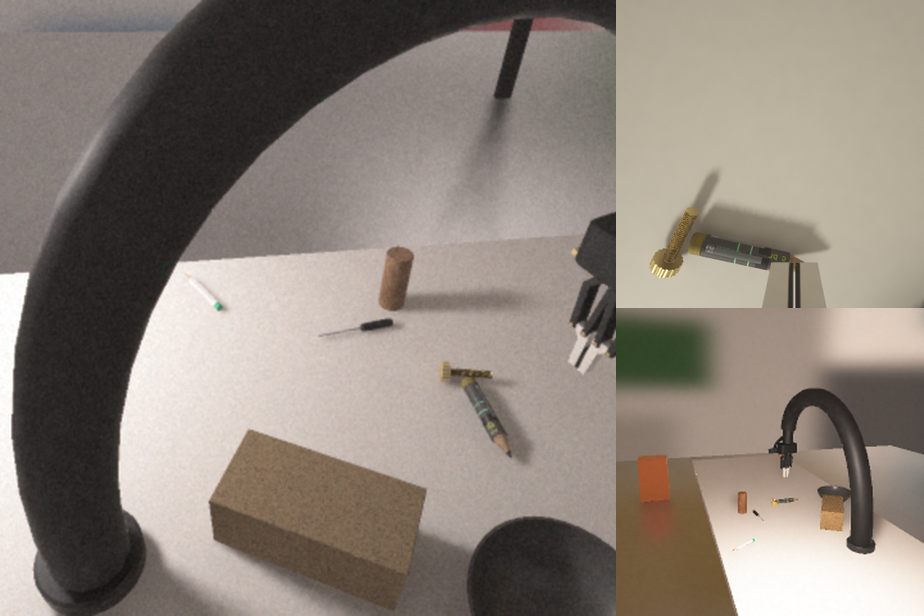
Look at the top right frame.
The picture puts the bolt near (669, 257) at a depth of 8.5 inches.
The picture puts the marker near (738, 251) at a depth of 8.2 inches.
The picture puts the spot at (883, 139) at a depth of 7.3 inches.
